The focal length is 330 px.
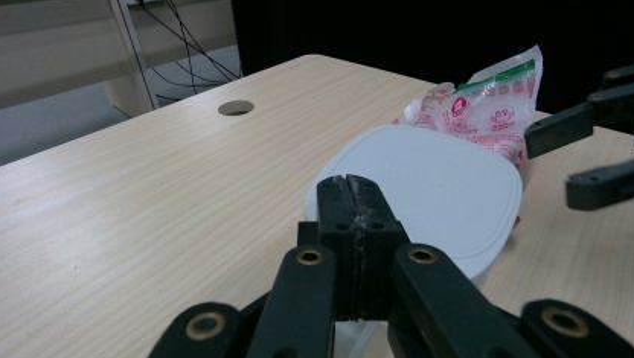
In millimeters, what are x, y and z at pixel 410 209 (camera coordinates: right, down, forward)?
(36, 12, 127)

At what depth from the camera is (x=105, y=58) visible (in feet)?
4.69

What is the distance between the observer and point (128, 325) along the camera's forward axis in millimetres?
210

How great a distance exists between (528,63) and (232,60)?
171.6 cm

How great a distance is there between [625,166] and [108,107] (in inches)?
92.30

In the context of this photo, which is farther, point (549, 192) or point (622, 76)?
point (549, 192)

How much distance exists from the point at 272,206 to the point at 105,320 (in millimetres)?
145

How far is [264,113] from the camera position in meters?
0.45

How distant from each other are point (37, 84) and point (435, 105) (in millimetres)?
1629

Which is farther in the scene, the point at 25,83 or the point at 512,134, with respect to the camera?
the point at 25,83

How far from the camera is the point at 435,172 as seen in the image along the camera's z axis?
0.15m

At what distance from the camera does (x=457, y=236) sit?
11.0 cm

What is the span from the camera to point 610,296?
221 millimetres

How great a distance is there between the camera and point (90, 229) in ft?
0.91

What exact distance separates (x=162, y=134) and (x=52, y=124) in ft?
6.04

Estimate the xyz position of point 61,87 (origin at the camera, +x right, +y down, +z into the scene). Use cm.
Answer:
(-107.5, -38.6, 138.8)

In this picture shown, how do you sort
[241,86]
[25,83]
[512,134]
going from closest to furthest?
[512,134] < [241,86] < [25,83]

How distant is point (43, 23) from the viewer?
4.108ft

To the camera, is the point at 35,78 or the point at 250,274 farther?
the point at 35,78

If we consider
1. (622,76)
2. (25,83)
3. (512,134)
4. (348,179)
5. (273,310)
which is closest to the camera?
(273,310)

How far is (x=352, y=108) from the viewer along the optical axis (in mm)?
459

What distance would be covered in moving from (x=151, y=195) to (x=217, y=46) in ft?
5.26

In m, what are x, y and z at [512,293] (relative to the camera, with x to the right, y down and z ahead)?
(0.134, 0.078, 0.224)
